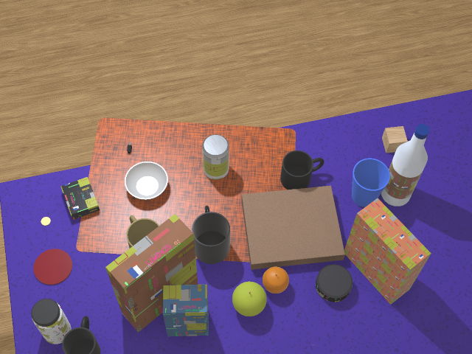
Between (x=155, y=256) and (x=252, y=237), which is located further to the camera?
(x=252, y=237)

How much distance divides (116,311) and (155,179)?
0.360m

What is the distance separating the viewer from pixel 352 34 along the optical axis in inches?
117.65

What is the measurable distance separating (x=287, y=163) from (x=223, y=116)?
2.923ft

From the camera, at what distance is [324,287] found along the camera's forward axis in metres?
1.771

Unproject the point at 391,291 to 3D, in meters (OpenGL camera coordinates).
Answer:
(0.360, -0.265, -1.740)

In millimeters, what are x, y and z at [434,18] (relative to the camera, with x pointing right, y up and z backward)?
(800, 640, -3035)

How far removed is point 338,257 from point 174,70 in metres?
1.319

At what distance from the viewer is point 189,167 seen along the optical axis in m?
1.963

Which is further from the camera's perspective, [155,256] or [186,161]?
[186,161]

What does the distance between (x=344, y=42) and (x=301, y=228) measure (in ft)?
4.355

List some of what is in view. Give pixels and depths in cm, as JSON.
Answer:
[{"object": "bottle", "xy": [406, 168], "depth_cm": 175.5}, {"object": "box", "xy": [153, 271], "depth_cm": 154.3}]

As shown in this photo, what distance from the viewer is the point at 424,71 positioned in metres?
2.904

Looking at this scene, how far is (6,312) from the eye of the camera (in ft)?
7.917

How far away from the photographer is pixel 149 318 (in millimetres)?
1732

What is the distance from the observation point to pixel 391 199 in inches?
74.66

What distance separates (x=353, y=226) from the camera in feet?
5.632

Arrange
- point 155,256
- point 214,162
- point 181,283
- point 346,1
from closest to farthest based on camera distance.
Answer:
point 155,256 → point 181,283 → point 214,162 → point 346,1
